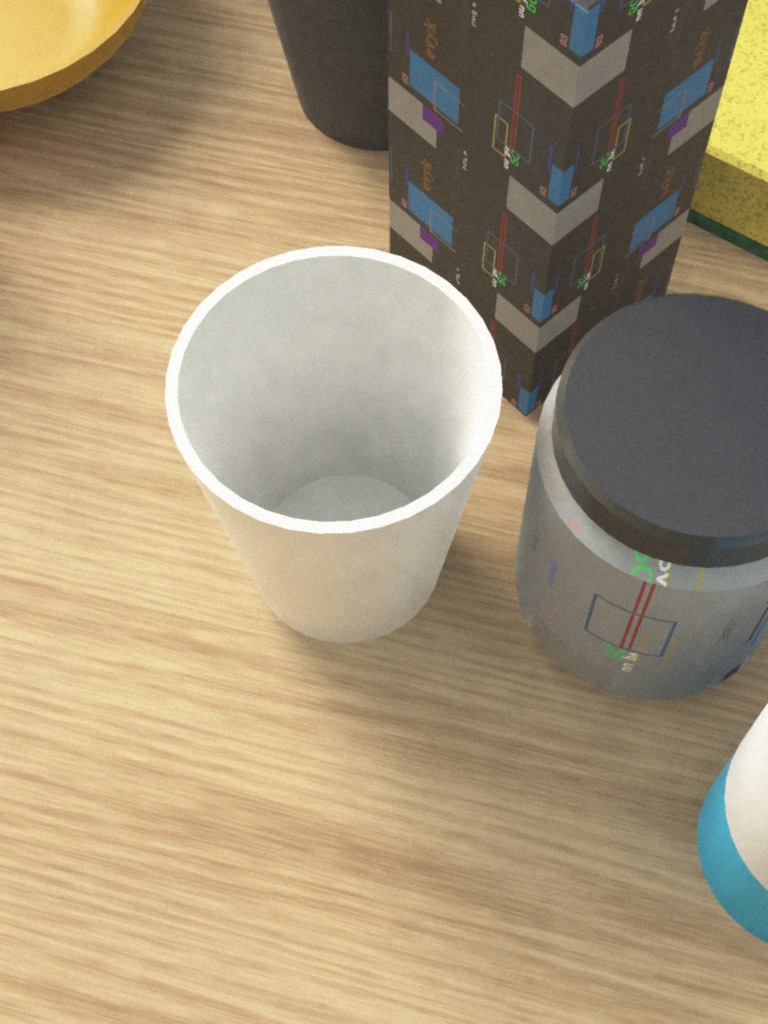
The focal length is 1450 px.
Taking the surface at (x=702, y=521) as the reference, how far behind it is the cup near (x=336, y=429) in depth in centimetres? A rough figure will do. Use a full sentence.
The distance from the camera to the cup near (x=336, y=429) minus the distance to the surface at (x=702, y=521) comes out to 10 cm.
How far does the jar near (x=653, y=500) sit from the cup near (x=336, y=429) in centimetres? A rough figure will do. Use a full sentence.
Between the cup near (x=336, y=429) and the jar near (x=653, y=500), the distance is 13 cm.
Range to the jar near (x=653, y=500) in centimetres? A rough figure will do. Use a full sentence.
The estimated depth of the jar near (x=653, y=500) from the camera is 35 cm.
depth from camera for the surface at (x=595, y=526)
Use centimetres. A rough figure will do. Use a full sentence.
Measured from the camera, the surface at (x=595, y=526) is 36 cm away.
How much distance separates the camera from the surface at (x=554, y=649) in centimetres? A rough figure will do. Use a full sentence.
The surface at (x=554, y=649) appears at a camera distance of 43 cm.
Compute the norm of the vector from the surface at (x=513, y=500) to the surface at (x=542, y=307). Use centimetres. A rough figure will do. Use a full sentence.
As the crow flies, the surface at (x=513, y=500) to the surface at (x=542, y=307) is 7 cm.
